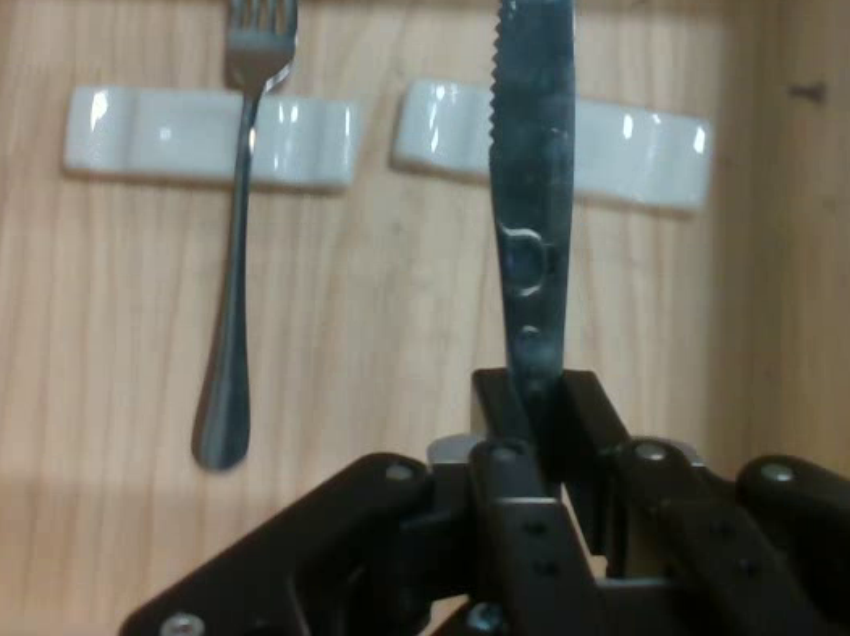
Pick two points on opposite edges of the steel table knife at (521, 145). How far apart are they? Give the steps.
Actual span ~ 1.5 cm
Edge pixels: (490, 145), (574, 145)
Apparent span = 574 - 490 = 84 px
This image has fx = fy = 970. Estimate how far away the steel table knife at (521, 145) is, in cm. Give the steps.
Depth = focal length * actual span / apparent span = 970 * 1.5 / 84 = 17.3 cm
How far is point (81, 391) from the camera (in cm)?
38.0
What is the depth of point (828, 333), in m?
0.31
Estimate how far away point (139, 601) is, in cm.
36.6
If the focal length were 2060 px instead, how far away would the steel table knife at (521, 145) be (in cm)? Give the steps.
Depth = focal length * actual span / apparent span = 2060 * 1.5 / 84 = 36.8 cm
